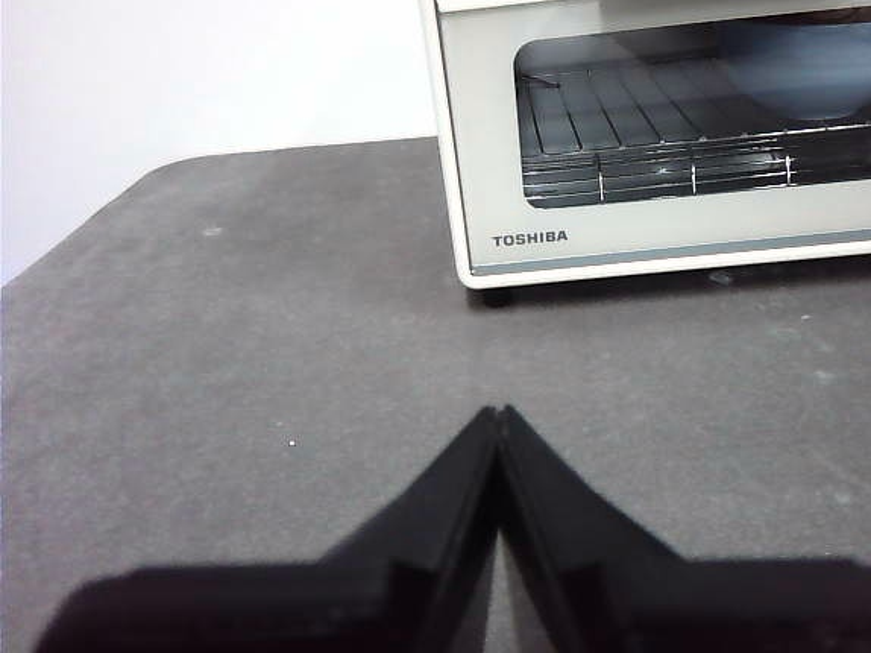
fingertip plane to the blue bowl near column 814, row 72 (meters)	0.25
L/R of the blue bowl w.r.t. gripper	right
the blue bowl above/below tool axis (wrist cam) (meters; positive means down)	-0.05
